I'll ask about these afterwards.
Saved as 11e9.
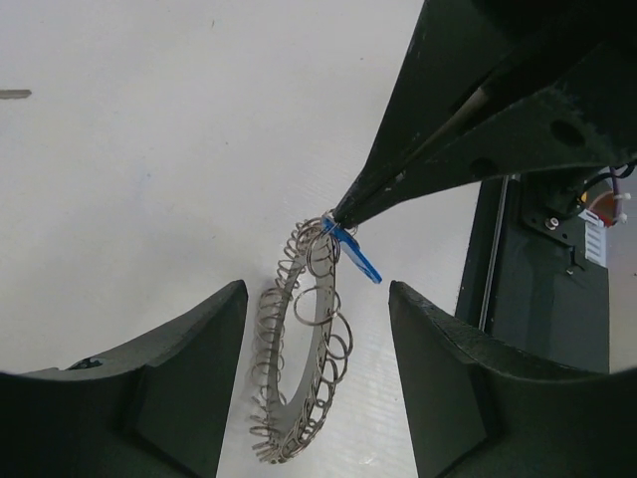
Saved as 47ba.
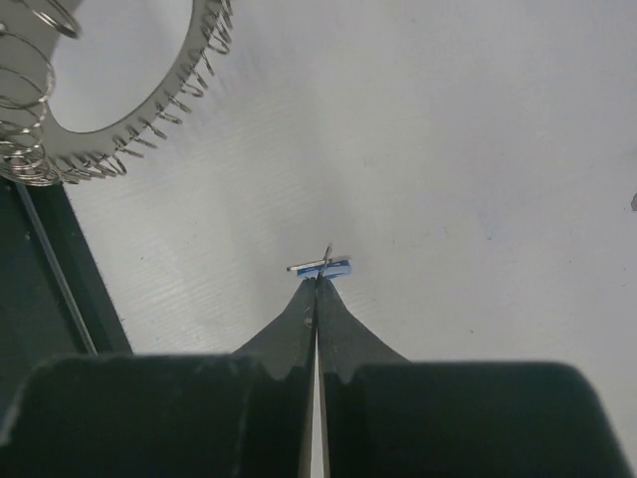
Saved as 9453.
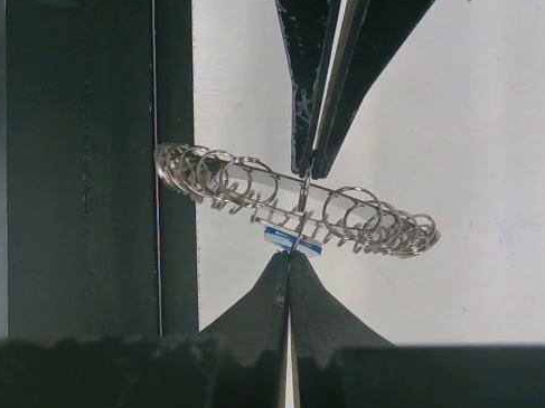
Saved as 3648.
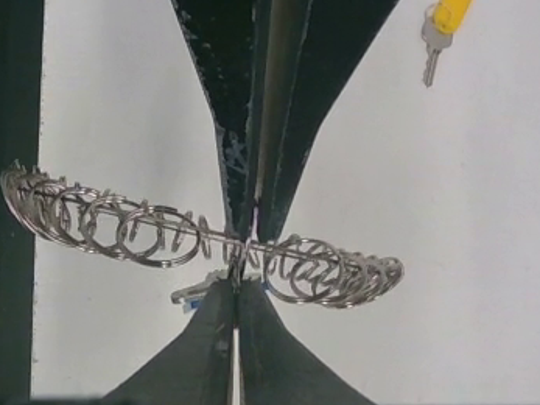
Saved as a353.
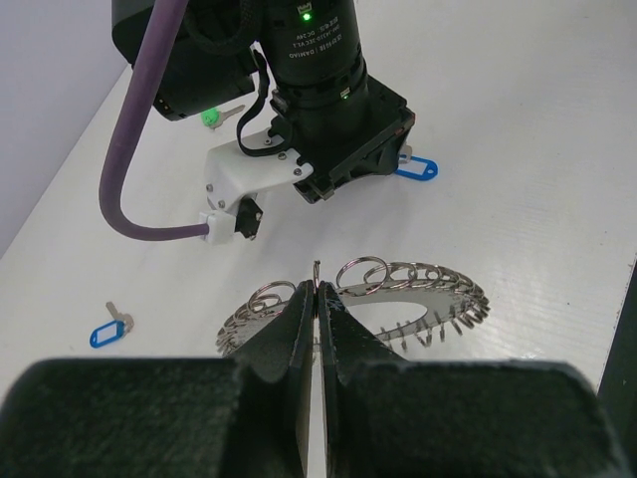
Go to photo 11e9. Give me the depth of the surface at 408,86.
0.110 m, roughly.
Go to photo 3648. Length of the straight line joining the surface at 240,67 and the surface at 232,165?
Around 0.027 m.
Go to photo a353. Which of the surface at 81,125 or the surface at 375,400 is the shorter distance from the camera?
It looks like the surface at 375,400 is nearer.
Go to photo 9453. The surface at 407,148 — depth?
Roughly 0.424 m.
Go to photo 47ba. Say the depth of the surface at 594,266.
The depth is 0.322 m.
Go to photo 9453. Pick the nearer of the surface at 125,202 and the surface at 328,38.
The surface at 328,38 sits closer.
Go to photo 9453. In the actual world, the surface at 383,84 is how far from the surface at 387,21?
Approximately 0.339 m.
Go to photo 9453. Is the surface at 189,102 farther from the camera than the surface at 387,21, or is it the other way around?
The surface at 189,102 is the more distant one.
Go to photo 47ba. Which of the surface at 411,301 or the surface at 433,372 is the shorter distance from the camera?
The surface at 433,372 is closer.
